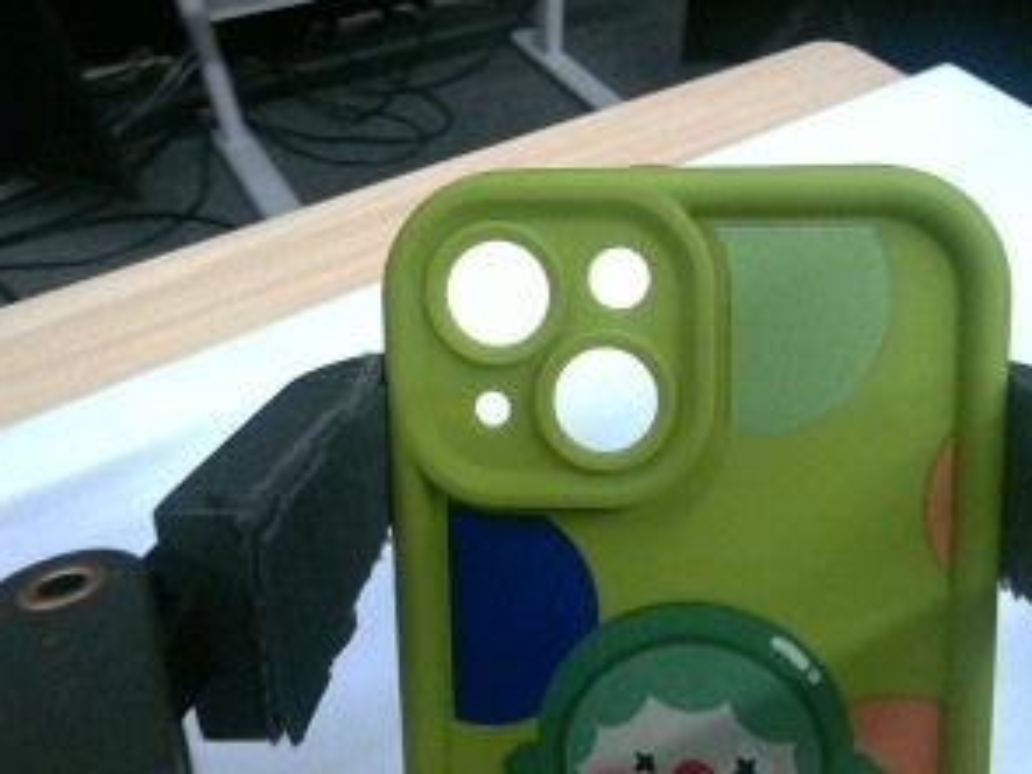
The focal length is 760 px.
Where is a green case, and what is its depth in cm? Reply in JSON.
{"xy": [701, 344], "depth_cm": 8.2}
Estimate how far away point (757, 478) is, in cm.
8.4
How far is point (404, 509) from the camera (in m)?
0.09
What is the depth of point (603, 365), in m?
0.08
